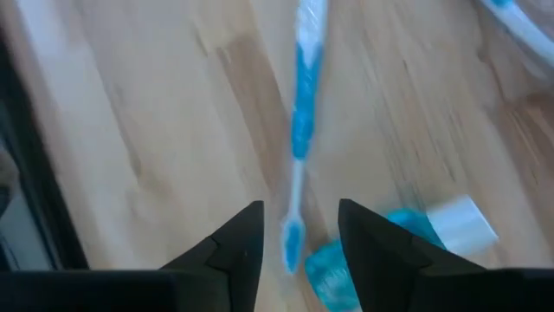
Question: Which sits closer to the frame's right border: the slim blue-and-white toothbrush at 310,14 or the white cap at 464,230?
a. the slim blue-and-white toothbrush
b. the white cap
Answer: b.

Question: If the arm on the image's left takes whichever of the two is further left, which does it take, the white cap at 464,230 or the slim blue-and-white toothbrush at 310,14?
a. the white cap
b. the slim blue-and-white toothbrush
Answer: b.

